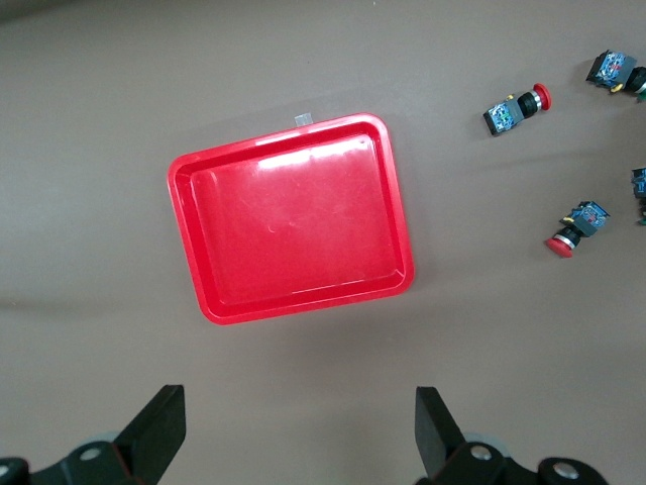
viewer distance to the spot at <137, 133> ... 601mm
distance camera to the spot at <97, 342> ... 662mm
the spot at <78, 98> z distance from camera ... 601mm
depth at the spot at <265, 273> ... 613mm
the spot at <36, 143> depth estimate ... 619mm
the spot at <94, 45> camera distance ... 586mm
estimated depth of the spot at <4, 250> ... 653mm
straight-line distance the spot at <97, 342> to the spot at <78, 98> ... 397mm
